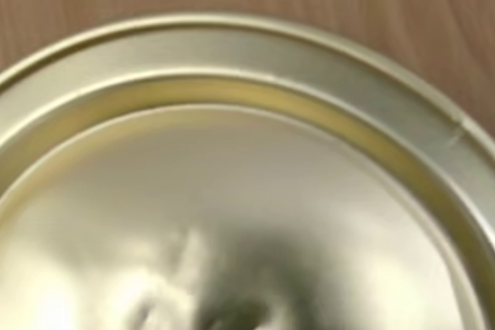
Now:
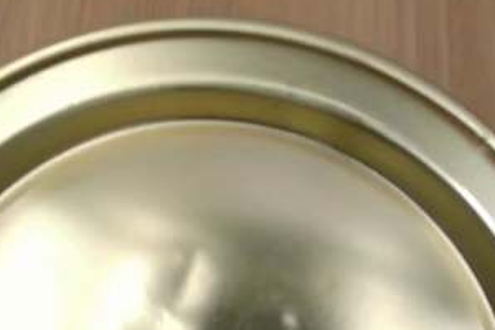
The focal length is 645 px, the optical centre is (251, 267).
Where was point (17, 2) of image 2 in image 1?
out of view
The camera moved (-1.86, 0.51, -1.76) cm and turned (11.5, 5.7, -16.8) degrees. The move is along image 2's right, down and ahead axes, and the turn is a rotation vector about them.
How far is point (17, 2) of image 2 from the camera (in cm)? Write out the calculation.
Match in image 1: out of view, so can't triangulate
Depth ≈ 25.5 cm
